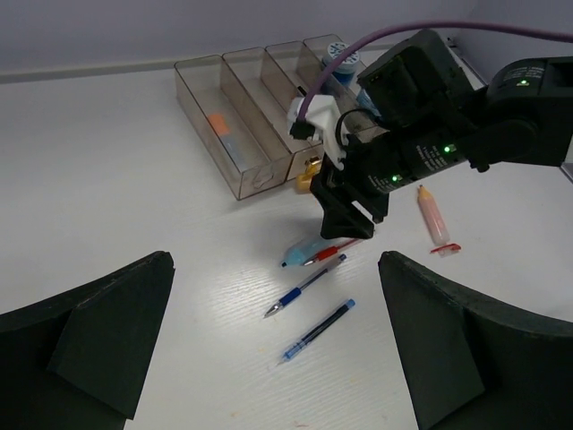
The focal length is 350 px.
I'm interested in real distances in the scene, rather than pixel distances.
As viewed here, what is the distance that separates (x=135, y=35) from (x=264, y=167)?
0.34m

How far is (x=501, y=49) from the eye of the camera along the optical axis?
2.560ft

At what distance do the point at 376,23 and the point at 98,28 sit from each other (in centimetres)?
53.7

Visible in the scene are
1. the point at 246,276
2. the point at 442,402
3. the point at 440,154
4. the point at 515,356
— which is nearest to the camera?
the point at 515,356

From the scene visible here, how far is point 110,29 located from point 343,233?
1.565 feet

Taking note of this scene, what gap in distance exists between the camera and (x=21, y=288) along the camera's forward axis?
1.221 ft

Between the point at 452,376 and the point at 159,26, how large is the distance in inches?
25.47

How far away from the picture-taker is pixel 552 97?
233mm

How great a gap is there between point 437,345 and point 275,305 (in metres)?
0.34

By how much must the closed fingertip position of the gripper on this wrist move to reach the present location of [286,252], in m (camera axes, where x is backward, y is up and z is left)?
(-0.311, -0.026, -0.003)

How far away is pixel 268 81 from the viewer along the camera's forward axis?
2.000ft

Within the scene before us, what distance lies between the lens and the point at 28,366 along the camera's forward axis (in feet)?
0.23

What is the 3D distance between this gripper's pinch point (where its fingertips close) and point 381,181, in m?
0.23

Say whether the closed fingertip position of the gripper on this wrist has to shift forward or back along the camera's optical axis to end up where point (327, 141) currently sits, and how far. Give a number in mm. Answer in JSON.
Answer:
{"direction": "forward", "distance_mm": 194}

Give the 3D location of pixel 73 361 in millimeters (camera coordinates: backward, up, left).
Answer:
(-83, -34, 51)

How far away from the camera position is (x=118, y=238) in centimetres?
42.2

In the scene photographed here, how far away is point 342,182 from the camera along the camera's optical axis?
353mm

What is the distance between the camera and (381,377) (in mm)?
404

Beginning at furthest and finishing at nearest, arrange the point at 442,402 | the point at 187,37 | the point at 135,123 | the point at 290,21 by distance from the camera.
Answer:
the point at 290,21
the point at 187,37
the point at 135,123
the point at 442,402

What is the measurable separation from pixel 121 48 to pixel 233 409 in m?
0.56

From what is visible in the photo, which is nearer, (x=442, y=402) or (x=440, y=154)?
(x=442, y=402)

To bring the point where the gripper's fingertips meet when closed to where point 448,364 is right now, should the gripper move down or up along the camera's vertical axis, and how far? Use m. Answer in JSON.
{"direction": "down", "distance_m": 0.021}

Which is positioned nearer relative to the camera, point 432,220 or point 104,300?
point 104,300

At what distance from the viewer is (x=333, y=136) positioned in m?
0.35

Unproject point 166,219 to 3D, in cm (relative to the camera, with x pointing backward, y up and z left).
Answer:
(-44.8, 0.0, 15.7)

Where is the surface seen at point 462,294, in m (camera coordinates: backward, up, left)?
(-0.094, -0.020, -0.047)

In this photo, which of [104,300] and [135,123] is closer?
[104,300]
